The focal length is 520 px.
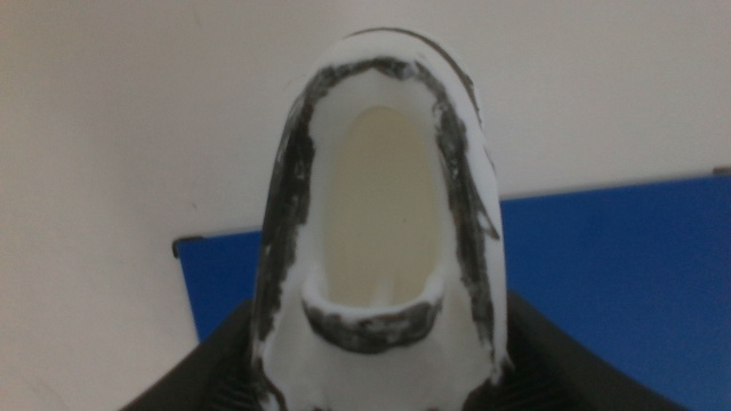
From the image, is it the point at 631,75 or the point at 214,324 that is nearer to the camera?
the point at 631,75

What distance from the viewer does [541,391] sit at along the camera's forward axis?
0.293 ft

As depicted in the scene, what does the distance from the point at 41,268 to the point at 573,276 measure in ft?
0.63

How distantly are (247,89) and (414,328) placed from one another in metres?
0.12

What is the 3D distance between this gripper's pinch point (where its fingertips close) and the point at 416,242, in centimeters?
2.2

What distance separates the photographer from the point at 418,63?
0.17 meters

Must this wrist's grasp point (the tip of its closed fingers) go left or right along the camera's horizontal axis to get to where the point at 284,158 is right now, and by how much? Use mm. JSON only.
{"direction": "left", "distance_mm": 20}

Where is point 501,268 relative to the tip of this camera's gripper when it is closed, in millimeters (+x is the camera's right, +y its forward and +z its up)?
(41, 57, 8)

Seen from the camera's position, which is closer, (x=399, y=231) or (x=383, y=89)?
(x=383, y=89)

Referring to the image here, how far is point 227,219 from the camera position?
182 mm

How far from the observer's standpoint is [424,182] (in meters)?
0.12

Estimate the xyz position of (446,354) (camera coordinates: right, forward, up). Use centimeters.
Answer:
(1.2, 8.2, -2.3)

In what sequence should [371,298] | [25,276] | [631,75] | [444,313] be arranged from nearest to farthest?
1. [444,313]
2. [371,298]
3. [631,75]
4. [25,276]

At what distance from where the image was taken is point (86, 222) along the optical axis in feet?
0.61

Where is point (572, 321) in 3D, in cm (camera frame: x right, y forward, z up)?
(7.1, 18.4, -4.0)

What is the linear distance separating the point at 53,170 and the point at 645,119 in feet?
0.67

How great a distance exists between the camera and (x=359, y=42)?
169 mm

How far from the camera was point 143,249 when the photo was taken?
186mm

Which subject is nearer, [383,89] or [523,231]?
[383,89]

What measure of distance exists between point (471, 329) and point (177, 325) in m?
0.14

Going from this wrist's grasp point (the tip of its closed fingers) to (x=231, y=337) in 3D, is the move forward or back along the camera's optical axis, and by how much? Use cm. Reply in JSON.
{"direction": "back", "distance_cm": 2.1}

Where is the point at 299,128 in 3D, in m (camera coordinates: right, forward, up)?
(-0.013, 0.091, 0.014)

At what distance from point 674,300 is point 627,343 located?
0.02 meters

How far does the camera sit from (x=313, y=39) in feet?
0.56

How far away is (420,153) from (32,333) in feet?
0.55

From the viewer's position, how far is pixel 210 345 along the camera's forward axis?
0.312 feet

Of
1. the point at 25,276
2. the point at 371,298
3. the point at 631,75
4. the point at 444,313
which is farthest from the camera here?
the point at 25,276
